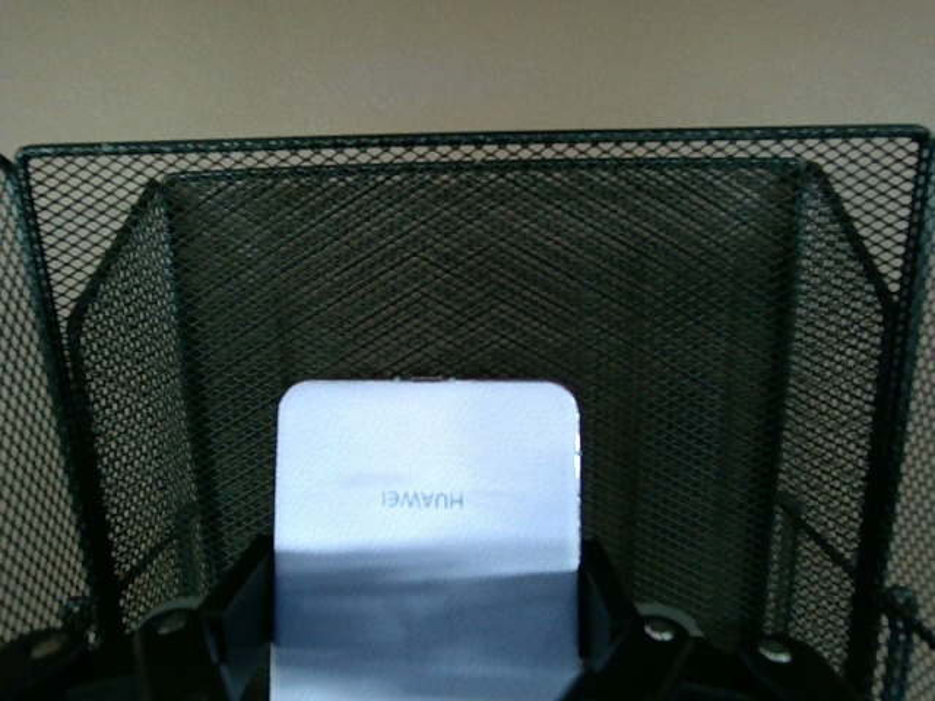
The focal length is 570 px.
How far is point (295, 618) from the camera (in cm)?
13.5
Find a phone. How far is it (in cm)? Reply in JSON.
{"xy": [427, 536], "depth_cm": 13.6}
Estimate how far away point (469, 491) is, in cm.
13.8
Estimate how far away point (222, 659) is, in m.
0.11
